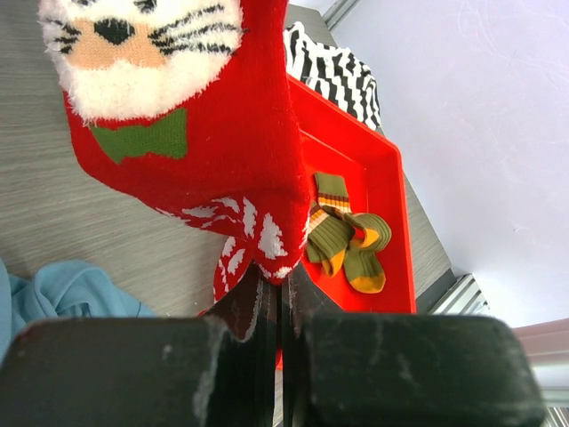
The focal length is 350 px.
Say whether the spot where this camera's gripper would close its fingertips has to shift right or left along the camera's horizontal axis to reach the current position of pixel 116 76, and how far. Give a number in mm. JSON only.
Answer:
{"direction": "left", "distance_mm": 37}

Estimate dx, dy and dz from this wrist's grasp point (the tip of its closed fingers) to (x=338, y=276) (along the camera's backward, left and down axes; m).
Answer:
(-0.410, -0.088, 0.079)

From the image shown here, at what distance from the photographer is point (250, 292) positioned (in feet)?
0.31

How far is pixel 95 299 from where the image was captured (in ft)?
1.04

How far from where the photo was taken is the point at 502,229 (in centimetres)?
75.3

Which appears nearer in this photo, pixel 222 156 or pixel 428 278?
pixel 222 156

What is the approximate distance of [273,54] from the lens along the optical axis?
7.5 cm

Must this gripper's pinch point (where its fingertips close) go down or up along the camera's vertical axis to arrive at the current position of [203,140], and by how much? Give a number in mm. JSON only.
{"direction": "up", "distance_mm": 37}

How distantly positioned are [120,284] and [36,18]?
0.35 m

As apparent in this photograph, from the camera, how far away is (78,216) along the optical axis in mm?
372

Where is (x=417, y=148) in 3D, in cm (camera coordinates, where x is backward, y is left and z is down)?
(-83.8, -31.8, -16.2)

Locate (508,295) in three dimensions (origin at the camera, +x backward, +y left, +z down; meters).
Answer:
(-0.784, -0.505, 0.182)

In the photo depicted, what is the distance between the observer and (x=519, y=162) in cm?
69.8

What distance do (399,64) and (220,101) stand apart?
85.6 centimetres

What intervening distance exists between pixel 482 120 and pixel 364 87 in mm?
255

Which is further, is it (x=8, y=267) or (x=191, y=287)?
(x=191, y=287)

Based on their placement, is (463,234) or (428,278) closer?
(428,278)

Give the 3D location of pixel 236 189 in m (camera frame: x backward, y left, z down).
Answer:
(-0.094, 0.013, -0.007)

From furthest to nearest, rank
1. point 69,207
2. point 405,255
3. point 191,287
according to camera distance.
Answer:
point 405,255, point 191,287, point 69,207

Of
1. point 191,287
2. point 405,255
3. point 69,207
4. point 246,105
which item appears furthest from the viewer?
point 405,255

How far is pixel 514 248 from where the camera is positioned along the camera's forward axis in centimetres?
74.7

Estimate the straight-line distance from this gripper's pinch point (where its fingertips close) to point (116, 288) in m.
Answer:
0.27

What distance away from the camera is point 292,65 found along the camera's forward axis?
70.4 cm

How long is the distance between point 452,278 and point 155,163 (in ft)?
2.74

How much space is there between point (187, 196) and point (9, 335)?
0.25m

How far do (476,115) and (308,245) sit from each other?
49.3 cm

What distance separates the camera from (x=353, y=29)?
882 mm
